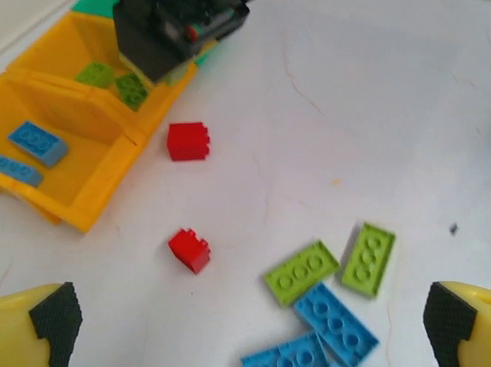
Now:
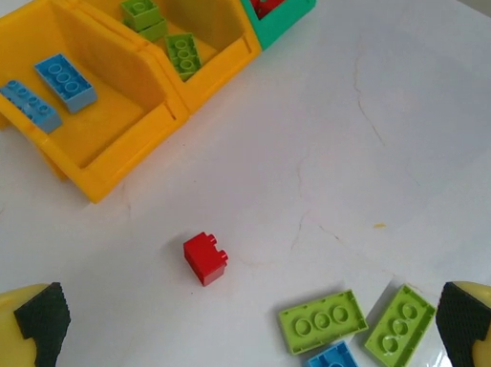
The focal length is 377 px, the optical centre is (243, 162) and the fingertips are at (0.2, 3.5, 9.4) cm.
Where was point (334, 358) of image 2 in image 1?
[317, 298]
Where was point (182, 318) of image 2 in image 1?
[185, 305]
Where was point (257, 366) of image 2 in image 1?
[257, 325]
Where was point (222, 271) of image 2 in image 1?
[208, 257]
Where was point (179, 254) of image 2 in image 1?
[170, 255]
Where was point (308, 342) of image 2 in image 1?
[293, 293]
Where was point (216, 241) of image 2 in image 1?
[195, 233]
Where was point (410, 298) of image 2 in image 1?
[372, 232]
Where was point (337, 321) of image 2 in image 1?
[314, 269]
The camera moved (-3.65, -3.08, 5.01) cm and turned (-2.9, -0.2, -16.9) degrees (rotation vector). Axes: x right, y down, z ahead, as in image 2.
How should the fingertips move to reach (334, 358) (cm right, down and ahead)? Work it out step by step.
In image 1: (317, 298)
Lens distortion: small
With the camera's turn undone = (317, 298) rotated by (2.9, 0.2, 16.9) degrees = (278, 293)
Parallax in y = 293 - 358 = -65 px
Pixels from centre = 293 - 162 = 131 px
Depth = (focal length · move down - pixels from centre · move ahead) / parallax = (377 · (-3.08) - 131 · 5.01) / (-65) = (-1161.16 - 656.31) / (-65) = -1817.47 / (-65) = 28.0 cm
Right of the camera ≈ 6.9 cm
Down from the camera ≈ 14.8 cm
Offset = (right, down, depth) - fingertips = (6.9, 14.8, 28.0) - (0.2, 3.5, 9.4) = (6.7, 11.3, 18.6) cm
Between the fingers? no
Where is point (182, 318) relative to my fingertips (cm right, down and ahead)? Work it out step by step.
In image 1: (185, 305)
Lens distortion: small
With the camera's turn undone = (185, 305) rotated by (2.9, 0.2, 16.9) degrees = (152, 261)
Parallax in y = 261 - 318 = -57 px
Pixels from centre = 261 - 162 = 99 px
Depth = (focal length · move down - pixels from centre · move ahead) / parallax = (377 · (-3.08) - 99 · 5.01) / (-57) = (-1161.16 - 495.99) / (-57) = -1657.15 / (-57) = 29.1 cm
Right of the camera ≈ -4.7 cm
Down from the camera ≈ 12.2 cm
Offset = (right, down, depth) - fingertips = (-4.7, 12.2, 29.1) - (0.2, 3.5, 9.4) = (-4.9, 8.7, 19.7) cm
Between the fingers? no
